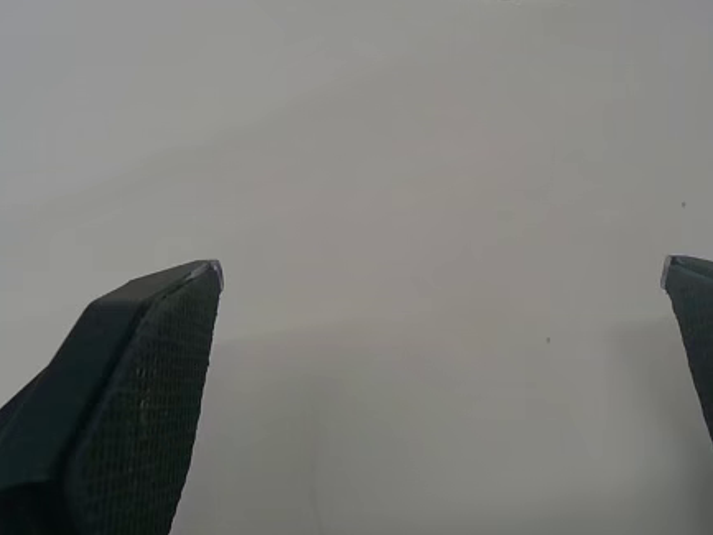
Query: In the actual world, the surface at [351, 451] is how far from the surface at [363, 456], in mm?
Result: 2 mm.
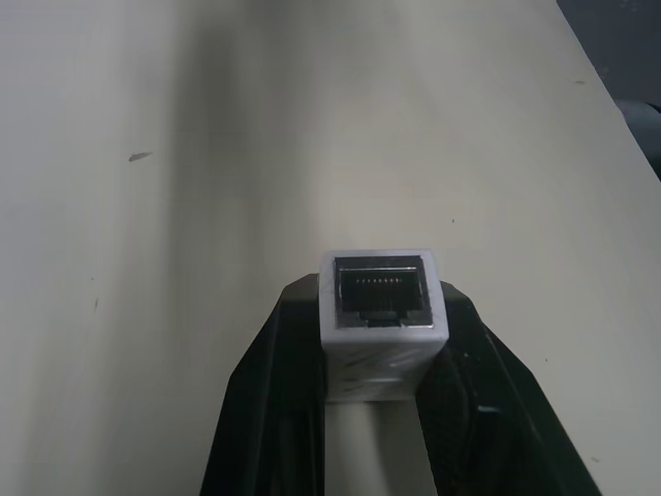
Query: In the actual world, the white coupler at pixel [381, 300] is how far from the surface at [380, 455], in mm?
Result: 38 mm.
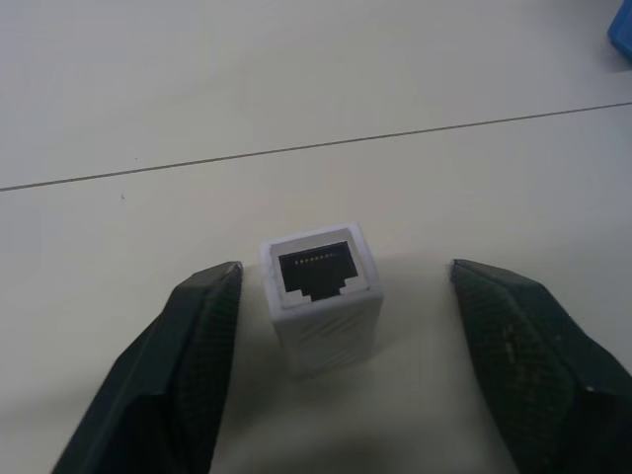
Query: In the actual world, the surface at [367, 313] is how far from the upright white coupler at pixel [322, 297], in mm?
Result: 10 mm.
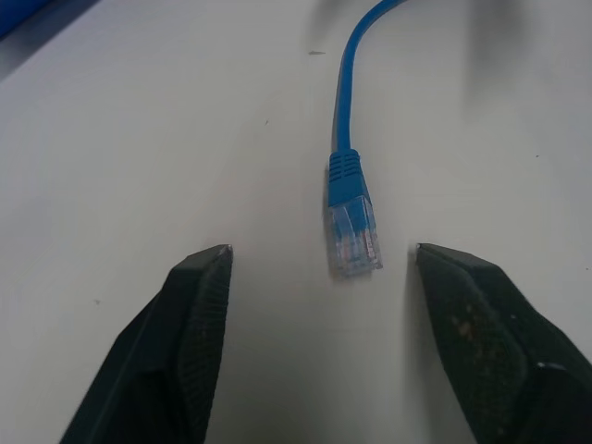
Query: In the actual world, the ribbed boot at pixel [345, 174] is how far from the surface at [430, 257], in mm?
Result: 33 mm.
